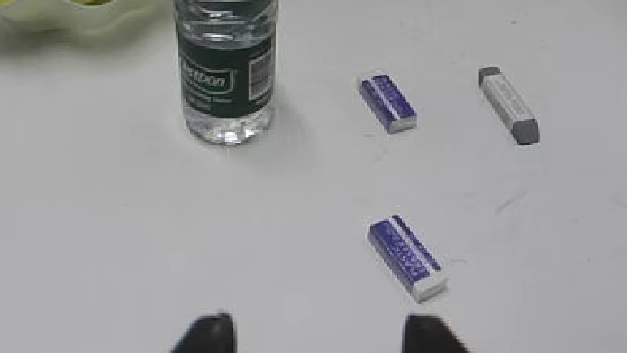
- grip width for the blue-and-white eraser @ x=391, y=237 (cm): 2
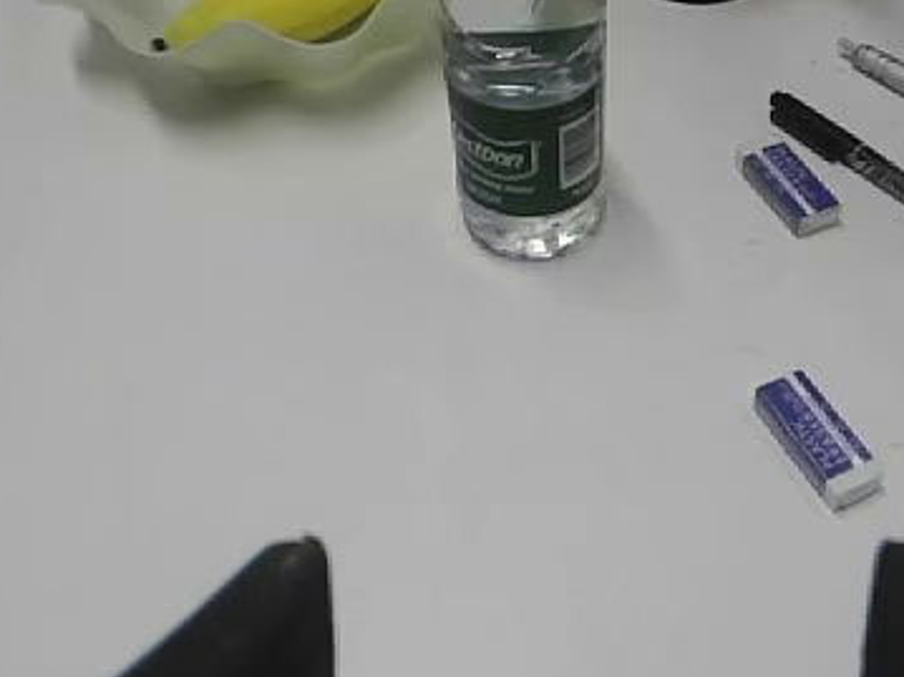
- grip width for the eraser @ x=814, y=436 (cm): 2
